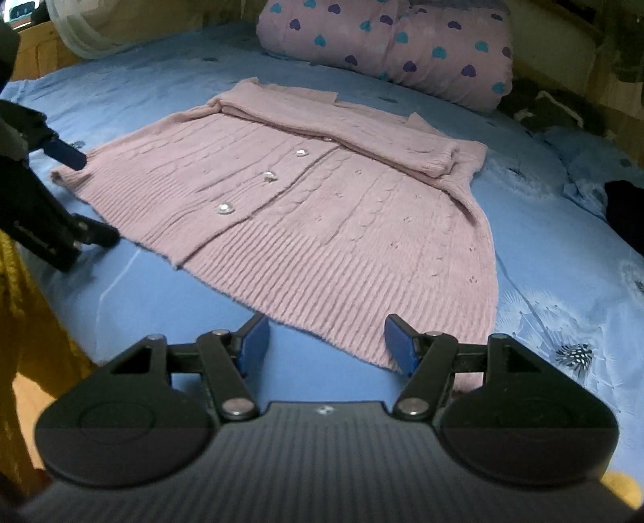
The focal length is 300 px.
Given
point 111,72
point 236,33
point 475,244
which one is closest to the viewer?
point 475,244

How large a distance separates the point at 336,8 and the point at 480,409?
104.5cm

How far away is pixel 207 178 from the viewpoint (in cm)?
27.5

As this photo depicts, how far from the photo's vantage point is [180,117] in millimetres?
373

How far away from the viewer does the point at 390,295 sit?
20.2 centimetres

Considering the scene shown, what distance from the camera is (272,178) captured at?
292 mm

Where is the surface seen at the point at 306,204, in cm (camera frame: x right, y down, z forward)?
(-1.9, -4.1, 26.7)

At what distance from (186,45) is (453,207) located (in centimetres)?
129.0

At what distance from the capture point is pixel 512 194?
14.83 inches

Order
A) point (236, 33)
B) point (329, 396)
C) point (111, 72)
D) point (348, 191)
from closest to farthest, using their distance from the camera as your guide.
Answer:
point (329, 396)
point (348, 191)
point (111, 72)
point (236, 33)

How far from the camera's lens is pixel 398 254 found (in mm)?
236

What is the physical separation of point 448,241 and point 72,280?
0.320m

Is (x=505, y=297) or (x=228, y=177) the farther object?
(x=228, y=177)

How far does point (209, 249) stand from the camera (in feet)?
0.680

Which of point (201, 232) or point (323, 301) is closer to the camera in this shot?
point (323, 301)

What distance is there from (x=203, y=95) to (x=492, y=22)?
2.849ft

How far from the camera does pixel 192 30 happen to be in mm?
1063

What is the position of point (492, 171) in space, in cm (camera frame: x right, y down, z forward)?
(26.7, -12.8, 42.3)

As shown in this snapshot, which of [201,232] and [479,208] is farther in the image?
[479,208]

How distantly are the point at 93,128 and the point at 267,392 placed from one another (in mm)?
500

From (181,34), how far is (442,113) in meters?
1.245

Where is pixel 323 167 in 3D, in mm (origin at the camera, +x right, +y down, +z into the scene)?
(-5, -91, 322)

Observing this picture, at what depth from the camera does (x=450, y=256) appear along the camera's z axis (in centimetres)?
24.5
